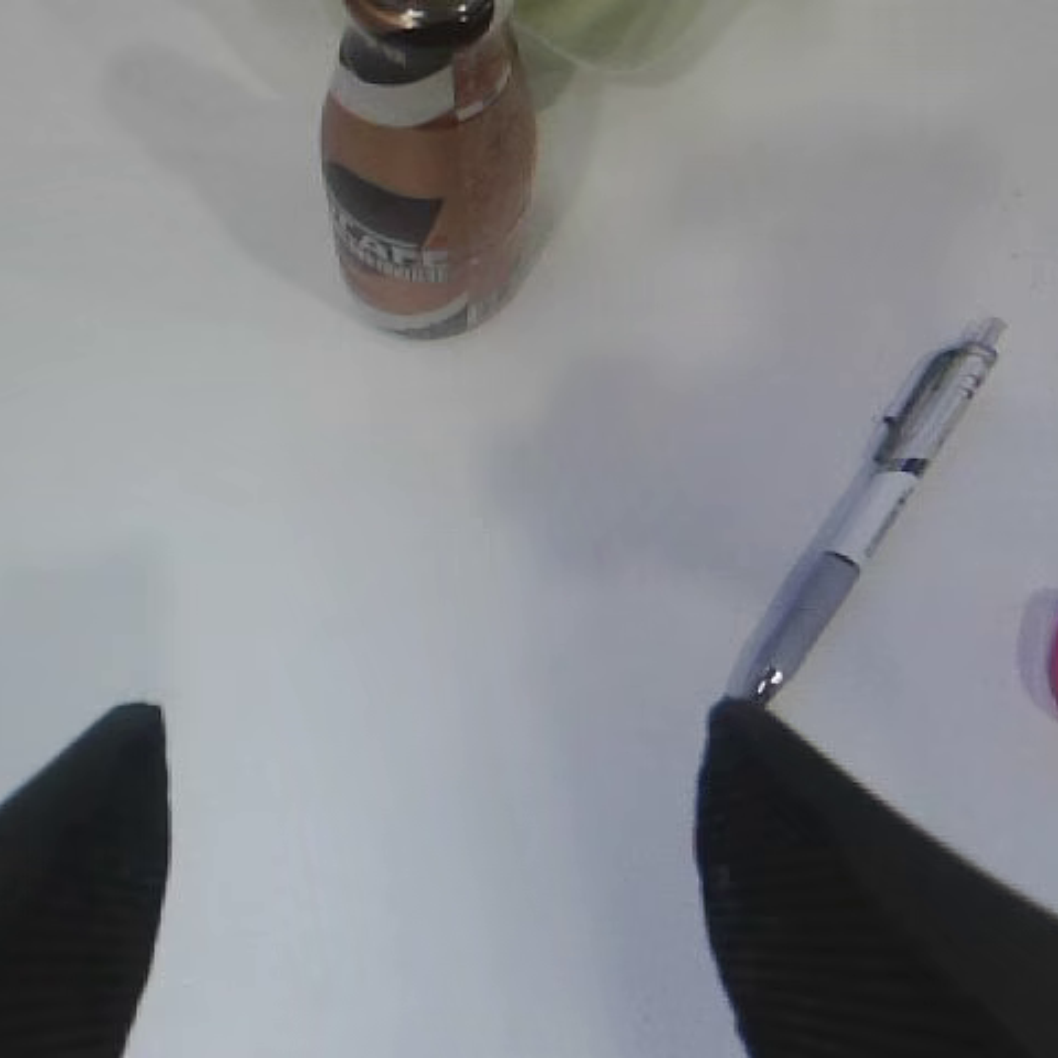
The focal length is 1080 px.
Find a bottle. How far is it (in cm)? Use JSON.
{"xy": [428, 115], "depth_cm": 24.5}
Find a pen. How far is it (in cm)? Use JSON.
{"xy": [920, 419], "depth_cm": 33.2}
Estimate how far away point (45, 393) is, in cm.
34.9
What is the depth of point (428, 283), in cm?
30.4
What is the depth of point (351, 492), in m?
0.338
